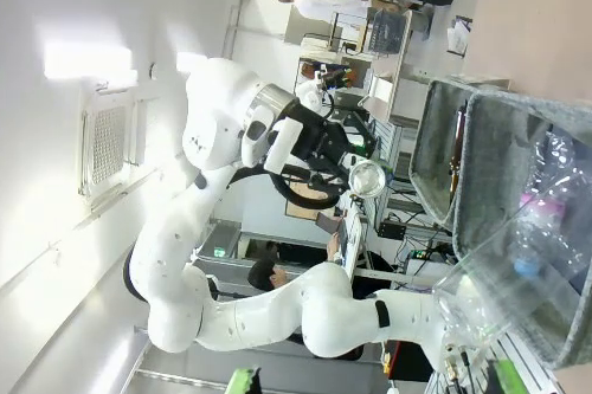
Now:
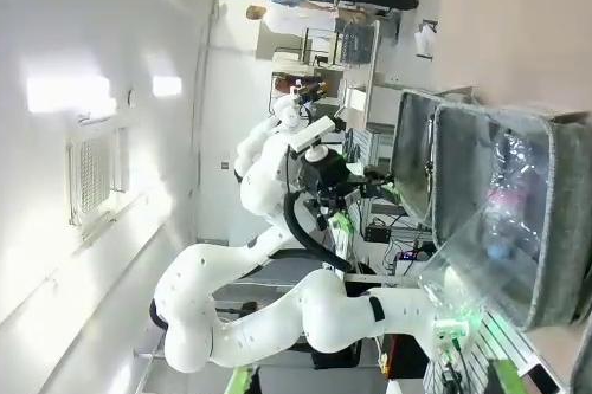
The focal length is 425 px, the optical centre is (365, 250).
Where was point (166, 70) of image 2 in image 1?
[191, 46]
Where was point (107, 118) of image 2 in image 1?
[126, 90]
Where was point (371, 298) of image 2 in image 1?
[377, 302]
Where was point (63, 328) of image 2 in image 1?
[63, 298]
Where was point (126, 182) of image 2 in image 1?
[140, 156]
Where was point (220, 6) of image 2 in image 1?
out of view
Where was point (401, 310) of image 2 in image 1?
[409, 317]
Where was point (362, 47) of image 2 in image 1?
[393, 37]
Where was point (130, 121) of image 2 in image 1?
[150, 94]
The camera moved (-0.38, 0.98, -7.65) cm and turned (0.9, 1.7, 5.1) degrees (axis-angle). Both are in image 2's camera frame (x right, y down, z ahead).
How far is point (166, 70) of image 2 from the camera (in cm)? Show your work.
In image 1: (191, 46)
Lens distortion: too large to triangulate
Depth by eye ~ 373.8 cm
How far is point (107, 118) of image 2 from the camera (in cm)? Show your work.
In image 1: (126, 90)
Lens distortion: too large to triangulate
Depth by eye ~ 261.4 cm
